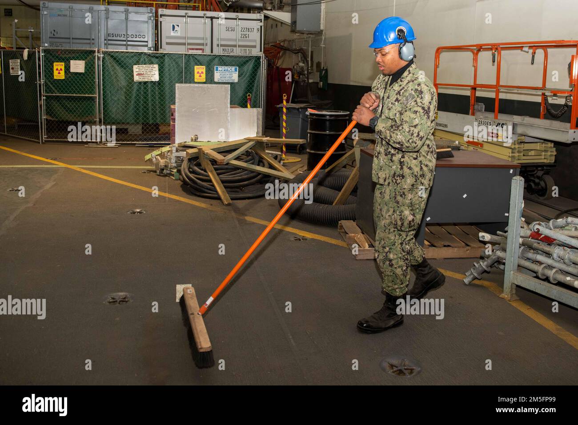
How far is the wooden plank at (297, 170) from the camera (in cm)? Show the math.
Endpoints: (289, 172), (305, 165)
Physical size: about 32.3 cm
Size in pixels = sqrt((305 - 289)^2 + (172 - 165)^2) = 17 px
Focal length: about 550 px
Distance from the camera = focal length * physical size / size in pixels = 550 * 32.3 / 17 = 1045.0 cm
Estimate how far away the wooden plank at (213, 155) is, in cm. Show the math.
Endpoints: (203, 149), (224, 163)
Physical size: about 40.4 cm
Size in pixels = sqrt((224 - 203)^2 + (163 - 149)^2) = 25 px
Distance from the camera = focal length * physical size / size in pixels = 550 * 40.4 / 25 = 888.8 cm
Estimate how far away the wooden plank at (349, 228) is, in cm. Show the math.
Endpoints: (338, 228), (360, 229)
Physical size: about 26.6 cm
Size in pixels = sqrt((360 - 338)^2 + (229 - 228)^2) = 22 px
Distance from the camera = focal length * physical size / size in pixels = 550 * 26.6 / 22 = 665.0 cm
